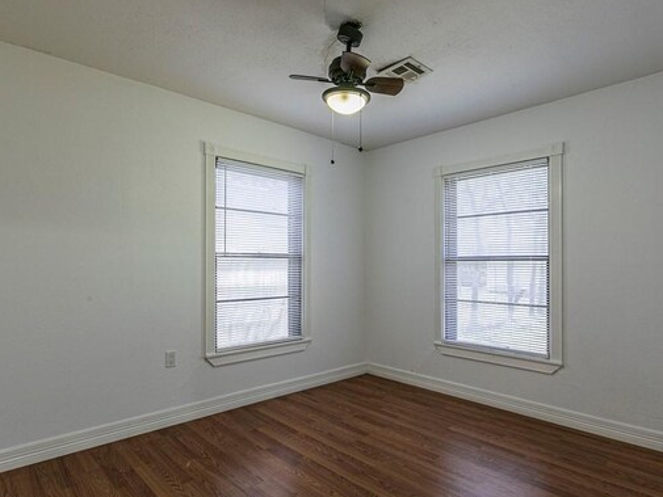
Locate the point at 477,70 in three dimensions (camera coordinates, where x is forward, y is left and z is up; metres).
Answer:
(2.94, -1.04, 1.27)

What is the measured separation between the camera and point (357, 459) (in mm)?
2705

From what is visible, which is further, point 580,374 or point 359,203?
point 359,203

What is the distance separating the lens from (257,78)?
307cm

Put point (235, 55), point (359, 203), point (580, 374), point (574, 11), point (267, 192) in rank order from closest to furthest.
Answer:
point (574, 11) < point (235, 55) < point (580, 374) < point (267, 192) < point (359, 203)

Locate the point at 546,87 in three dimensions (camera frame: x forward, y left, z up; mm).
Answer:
(3202, -1674, 1256)

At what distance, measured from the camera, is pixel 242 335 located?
12.4 feet

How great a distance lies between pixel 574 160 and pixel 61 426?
14.2 ft

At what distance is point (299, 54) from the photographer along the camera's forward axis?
272 centimetres

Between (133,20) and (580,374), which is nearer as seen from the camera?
(133,20)

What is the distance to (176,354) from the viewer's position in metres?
3.33

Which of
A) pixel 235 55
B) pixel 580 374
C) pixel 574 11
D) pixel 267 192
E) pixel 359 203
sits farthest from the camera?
pixel 359 203

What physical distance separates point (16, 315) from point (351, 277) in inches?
124

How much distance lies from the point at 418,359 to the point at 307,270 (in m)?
1.51

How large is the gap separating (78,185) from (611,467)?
4.04m

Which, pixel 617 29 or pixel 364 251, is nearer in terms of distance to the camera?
pixel 617 29

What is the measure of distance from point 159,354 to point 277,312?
47.2 inches

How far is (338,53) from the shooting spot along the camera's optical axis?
8.92 ft

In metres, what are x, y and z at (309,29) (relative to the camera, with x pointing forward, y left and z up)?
(2.44, 0.13, 1.30)

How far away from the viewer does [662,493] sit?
92.0 inches

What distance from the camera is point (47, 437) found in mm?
2689

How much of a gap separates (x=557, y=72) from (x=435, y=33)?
3.62 ft

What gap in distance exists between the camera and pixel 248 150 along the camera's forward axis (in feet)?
12.6
